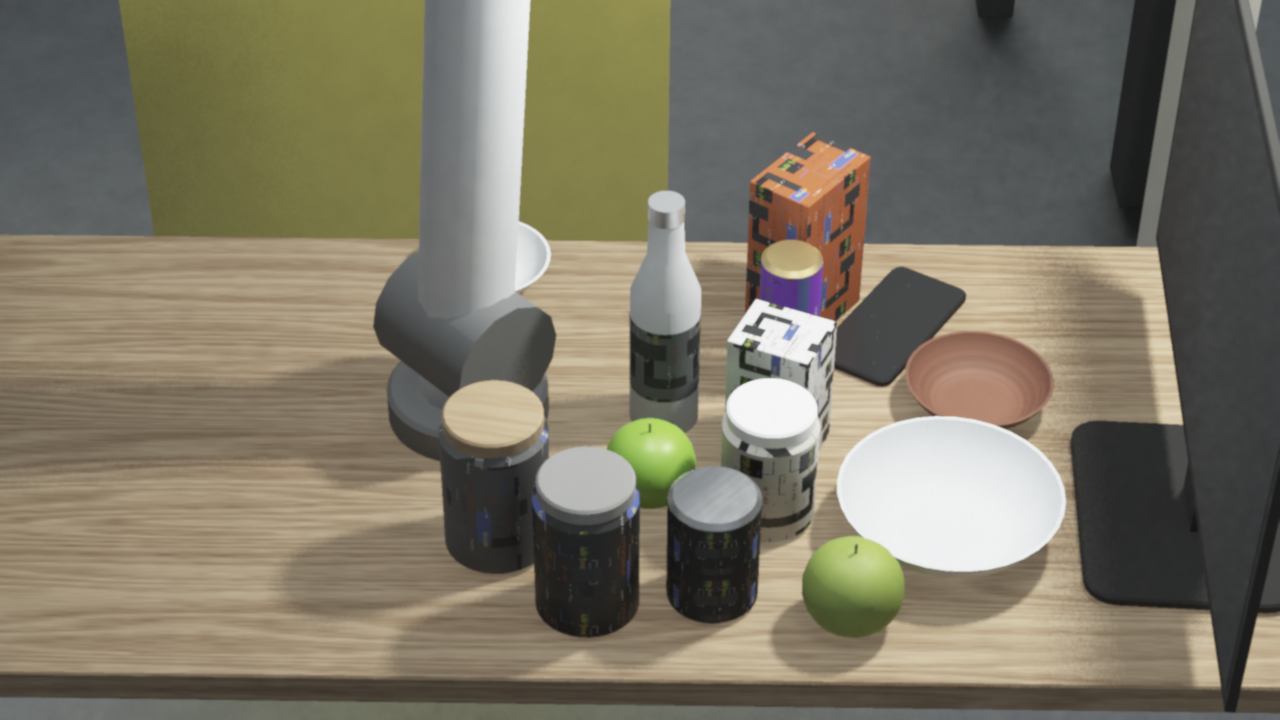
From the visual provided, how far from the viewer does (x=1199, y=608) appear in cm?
201.9

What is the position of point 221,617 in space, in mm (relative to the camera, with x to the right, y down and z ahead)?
(-335, 206, 2013)

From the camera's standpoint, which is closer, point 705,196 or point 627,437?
point 627,437

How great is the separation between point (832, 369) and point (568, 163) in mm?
1285

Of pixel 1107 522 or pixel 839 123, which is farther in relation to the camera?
pixel 839 123

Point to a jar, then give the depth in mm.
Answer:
[491,474], 1973 mm

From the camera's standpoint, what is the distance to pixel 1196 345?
2030mm

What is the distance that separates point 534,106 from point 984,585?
1426mm

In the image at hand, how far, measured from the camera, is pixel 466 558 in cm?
204.2

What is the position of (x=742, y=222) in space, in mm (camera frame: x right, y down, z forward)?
(159, -213, 3900)

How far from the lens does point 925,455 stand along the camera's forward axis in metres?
2.134

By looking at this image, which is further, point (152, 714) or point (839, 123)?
point (839, 123)

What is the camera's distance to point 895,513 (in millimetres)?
2102

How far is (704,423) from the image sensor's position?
7.205 feet

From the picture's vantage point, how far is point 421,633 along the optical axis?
2000mm

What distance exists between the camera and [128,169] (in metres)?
4.003

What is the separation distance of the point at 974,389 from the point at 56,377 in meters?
0.816

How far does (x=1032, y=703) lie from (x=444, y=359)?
554 millimetres
